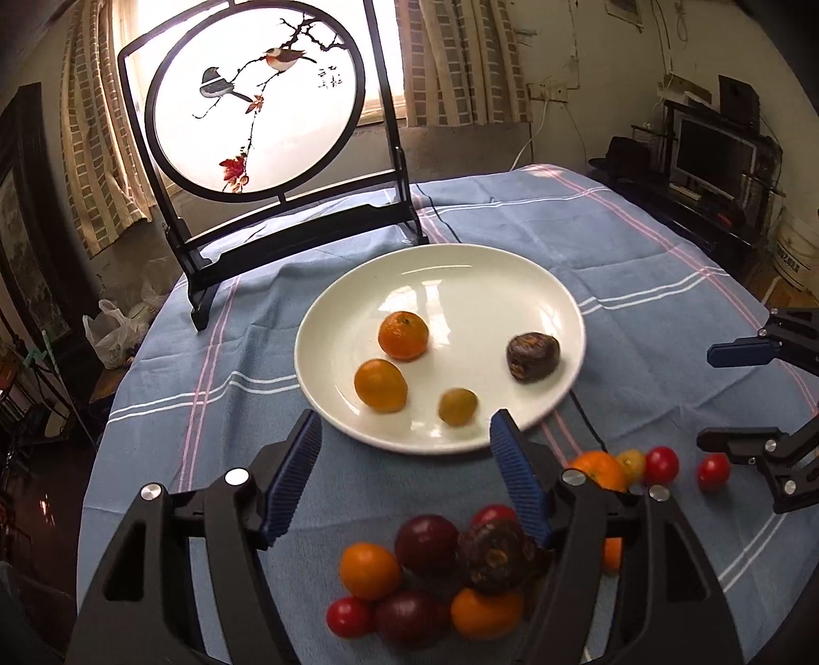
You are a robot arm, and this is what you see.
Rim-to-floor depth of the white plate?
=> 0.030 m
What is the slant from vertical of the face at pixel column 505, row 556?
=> 81 degrees
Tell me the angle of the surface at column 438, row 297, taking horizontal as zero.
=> 4 degrees
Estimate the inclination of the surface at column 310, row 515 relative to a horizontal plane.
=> 0 degrees
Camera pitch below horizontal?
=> 43 degrees
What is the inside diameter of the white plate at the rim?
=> 0.246 m
